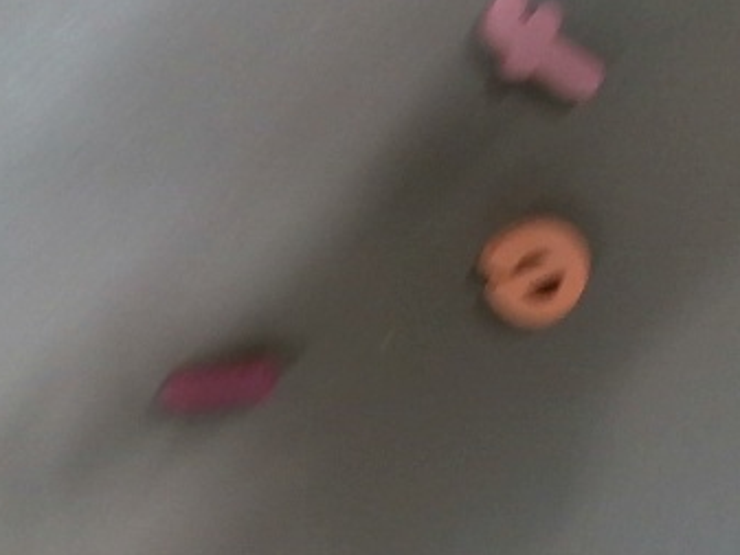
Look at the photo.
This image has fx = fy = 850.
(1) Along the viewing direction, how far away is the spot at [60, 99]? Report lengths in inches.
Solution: 7.7 inches
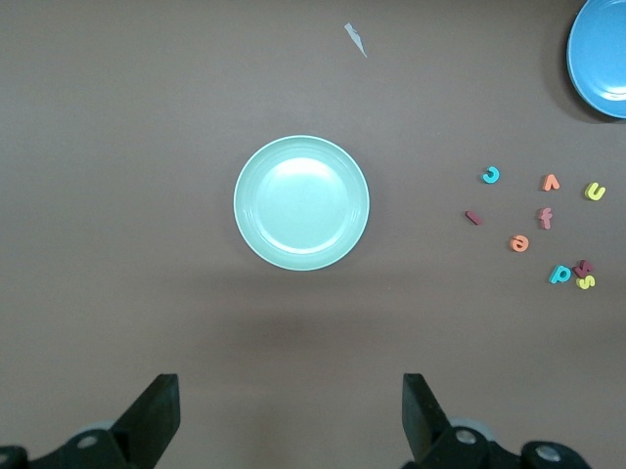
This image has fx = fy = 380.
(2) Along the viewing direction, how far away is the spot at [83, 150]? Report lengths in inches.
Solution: 21.9 inches
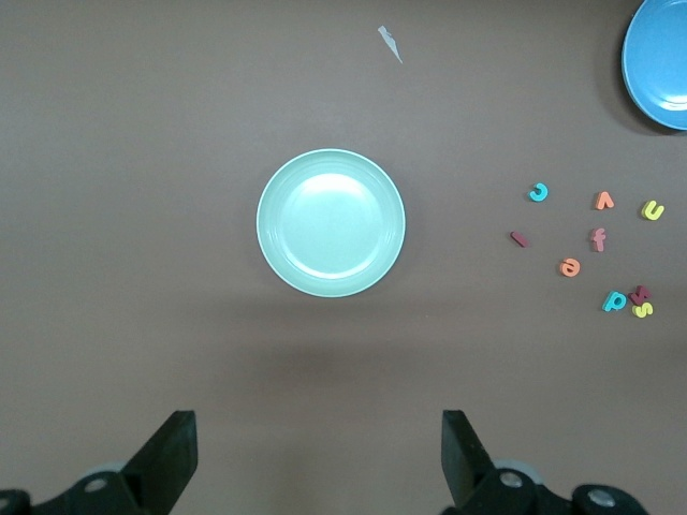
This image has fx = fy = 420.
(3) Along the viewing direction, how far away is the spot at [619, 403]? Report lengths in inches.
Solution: 24.5 inches
